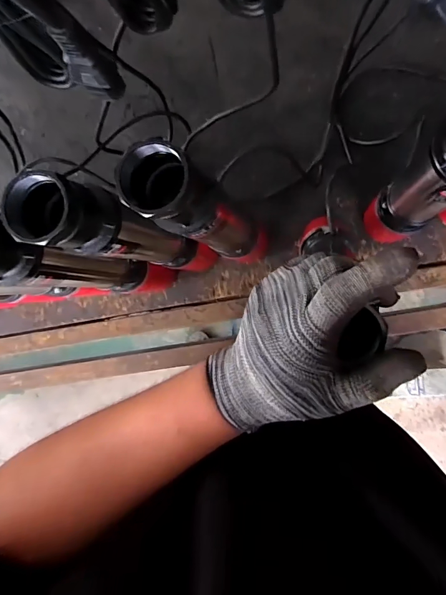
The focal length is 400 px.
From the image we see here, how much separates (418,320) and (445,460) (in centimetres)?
92.2

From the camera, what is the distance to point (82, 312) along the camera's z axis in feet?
2.551

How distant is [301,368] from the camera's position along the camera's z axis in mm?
245

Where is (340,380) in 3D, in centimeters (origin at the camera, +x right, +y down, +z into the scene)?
(7.6, 5.2, 25.4)

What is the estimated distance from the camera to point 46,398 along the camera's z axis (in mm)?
1678

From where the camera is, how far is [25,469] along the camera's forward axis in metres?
0.328

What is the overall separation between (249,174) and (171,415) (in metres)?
0.476

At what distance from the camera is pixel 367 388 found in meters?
0.249

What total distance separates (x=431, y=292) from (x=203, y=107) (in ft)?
3.227

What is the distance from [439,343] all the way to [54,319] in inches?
49.30

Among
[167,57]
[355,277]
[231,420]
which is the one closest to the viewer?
[355,277]

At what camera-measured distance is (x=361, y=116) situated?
655mm

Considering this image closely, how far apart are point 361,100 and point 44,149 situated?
593mm

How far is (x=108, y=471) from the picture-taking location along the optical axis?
0.318m

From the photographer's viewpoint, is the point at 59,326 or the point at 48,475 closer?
the point at 48,475

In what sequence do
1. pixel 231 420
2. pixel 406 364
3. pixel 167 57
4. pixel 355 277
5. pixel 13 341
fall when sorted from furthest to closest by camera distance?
1. pixel 13 341
2. pixel 167 57
3. pixel 231 420
4. pixel 406 364
5. pixel 355 277

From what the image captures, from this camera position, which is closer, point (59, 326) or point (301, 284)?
point (301, 284)

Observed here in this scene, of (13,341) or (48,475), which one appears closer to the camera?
(48,475)

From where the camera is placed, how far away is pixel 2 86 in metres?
0.791

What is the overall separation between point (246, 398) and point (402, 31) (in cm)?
66.8

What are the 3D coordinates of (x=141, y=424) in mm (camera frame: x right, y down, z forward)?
(-61, 97, 325)

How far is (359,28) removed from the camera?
1.567 feet

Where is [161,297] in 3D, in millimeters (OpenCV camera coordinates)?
(-111, -4, 748)
